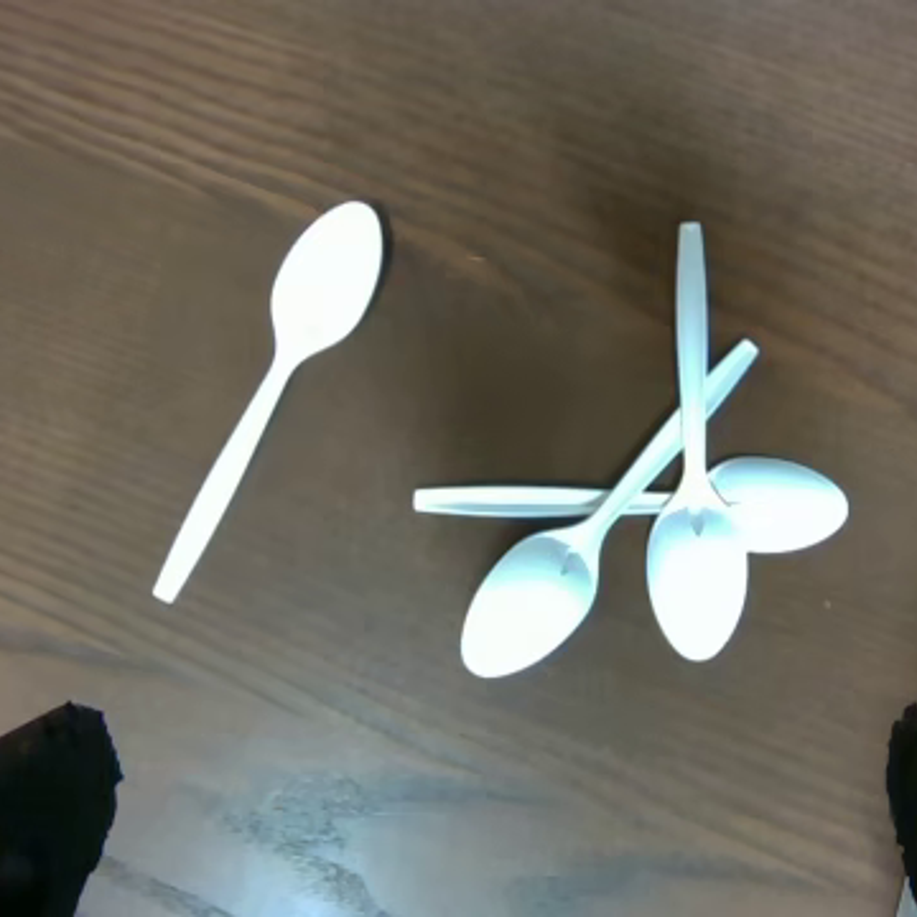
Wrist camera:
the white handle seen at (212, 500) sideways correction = Left by 4.2 inches
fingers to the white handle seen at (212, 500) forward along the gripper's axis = 8.1 inches
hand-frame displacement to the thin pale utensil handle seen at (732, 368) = Right by 3.8 inches, then down by 1.6 inches, then forward by 9.5 inches
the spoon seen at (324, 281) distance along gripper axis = 9.8 inches
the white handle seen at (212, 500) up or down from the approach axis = Down
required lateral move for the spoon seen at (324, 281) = Left
